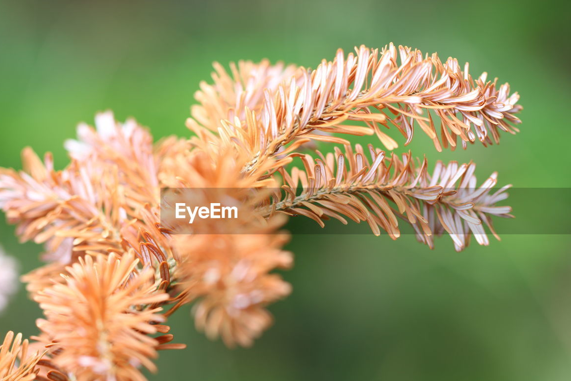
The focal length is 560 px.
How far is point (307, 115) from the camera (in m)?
0.182
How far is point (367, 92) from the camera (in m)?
0.183
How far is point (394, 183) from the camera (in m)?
0.197
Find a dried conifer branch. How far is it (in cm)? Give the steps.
Location: (367, 104)
Endpoints: (188, 122), (516, 94)
Size in the image = sqrt((516 - 188)^2 + (122 - 94)^2) = 329 px
Real size ≈ 10.9 cm
Depth = focal length * real size / size in the image = 560 * 10.9 / 329 = 18.6 cm
